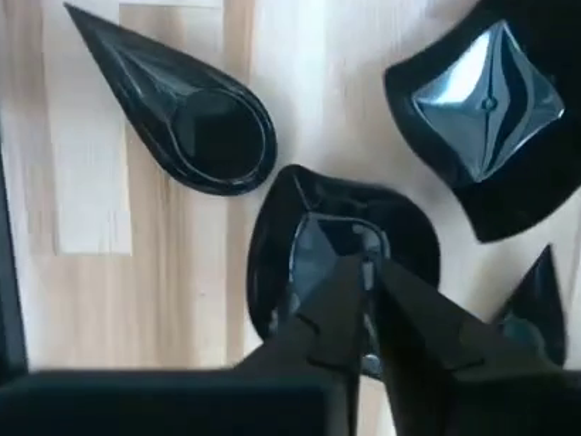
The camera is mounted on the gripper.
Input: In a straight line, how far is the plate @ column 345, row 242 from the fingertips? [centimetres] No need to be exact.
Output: Roughly 8 cm.
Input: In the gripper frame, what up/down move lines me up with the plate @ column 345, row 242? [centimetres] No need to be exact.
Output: Down by 3 cm.
